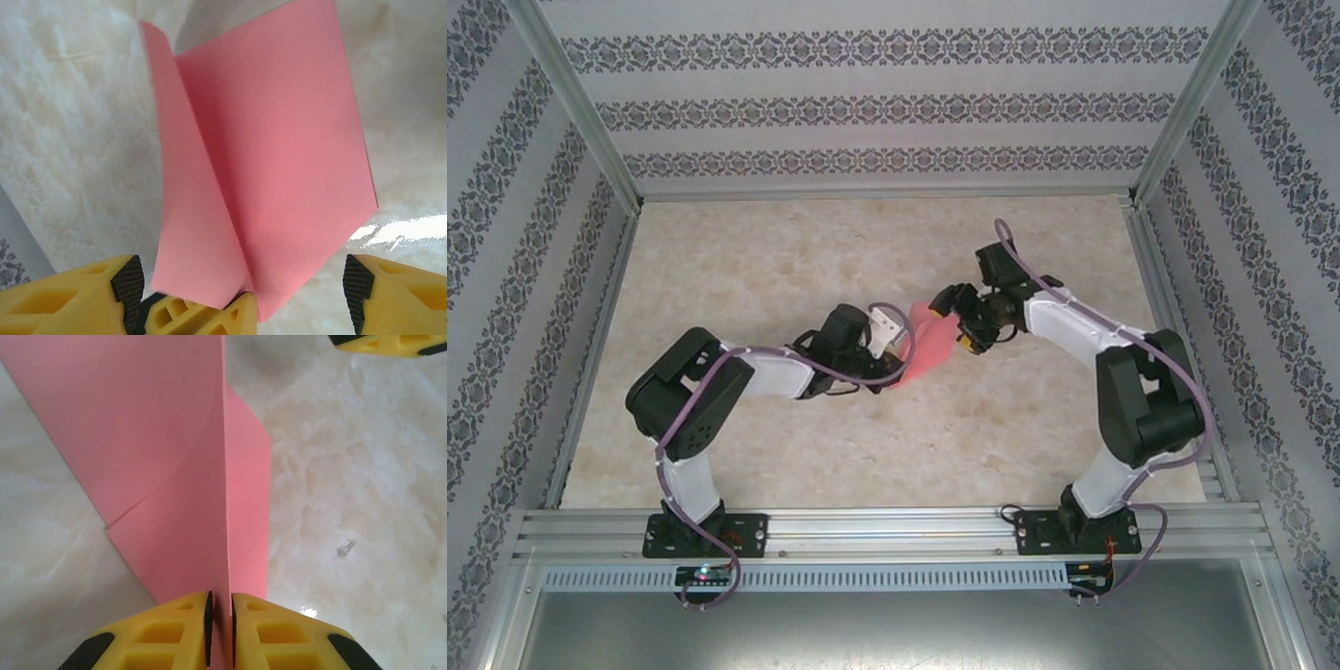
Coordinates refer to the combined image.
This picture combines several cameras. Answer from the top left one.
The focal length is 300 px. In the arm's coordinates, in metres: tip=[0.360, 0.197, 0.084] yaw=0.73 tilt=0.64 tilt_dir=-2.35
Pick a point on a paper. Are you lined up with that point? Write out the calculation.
Paper: at (272, 138)
Where the gripper would land if lowered straight down: (332, 172)
Gap right in the image ≈ -0.032 m
Gap up in the image ≈ 0.010 m
Image right, in the arm's axes = (cos(yaw), sin(yaw)) = (cos(0.73), sin(0.73)) = (0.745, 0.667)
Image up, in the arm's axes = (-sin(yaw), cos(yaw)) = (-0.667, 0.745)
Move = gap right · image right + gap up · image up = -0.032 · (0.745, 0.667) + 0.010 · (-0.667, 0.745) = (-0.031, -0.014) m
Goal = tip + move = (0.360, 0.197) + (-0.031, -0.014) = (0.329, 0.183) m
Distance to move = √((-0.031)² + (-0.014)²) = 0.034 m
Lined up (within 0.02 m)? 0.034 ≥ 0.02, so no
